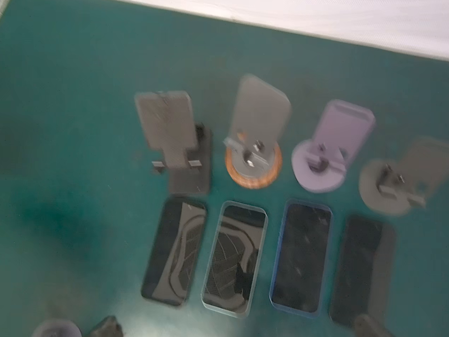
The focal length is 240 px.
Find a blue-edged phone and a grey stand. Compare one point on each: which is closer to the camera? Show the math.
Blue-edged phone: pixel (300, 264), depth ≈ 35.7 cm
Grey stand: pixel (182, 138), depth ≈ 32.2 cm
Compare the depths: 32.2 < 35.7
Closer to the camera: grey stand
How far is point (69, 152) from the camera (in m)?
0.434
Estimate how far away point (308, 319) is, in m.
0.342
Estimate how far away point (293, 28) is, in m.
0.469
